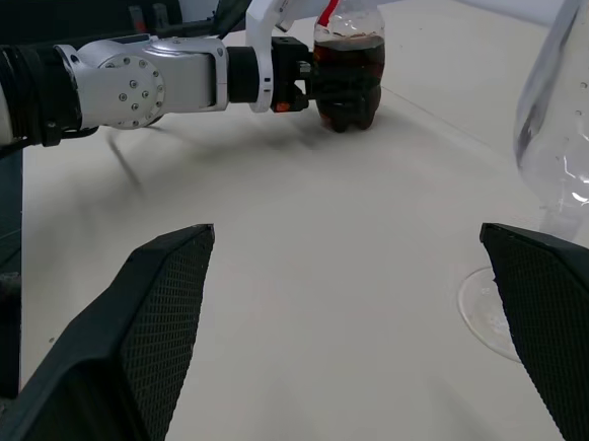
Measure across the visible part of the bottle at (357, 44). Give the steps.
True size ≈ 6.6 cm
Edge pixels: (314, 39), (384, 48)
Size in pixels = √((384 − 314)² + (48 − 39)²) = 71 px
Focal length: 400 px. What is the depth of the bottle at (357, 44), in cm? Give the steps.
Depth = focal length × true size / size in pixels = 400 × 6.6 / 71 = 37.2 cm
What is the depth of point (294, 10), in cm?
34.1
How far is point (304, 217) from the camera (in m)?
0.31
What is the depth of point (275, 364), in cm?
21.7
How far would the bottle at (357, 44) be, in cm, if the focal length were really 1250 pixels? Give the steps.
Depth = focal length × true size / size in pixels = 1250 × 6.6 / 71 = 116.2 cm
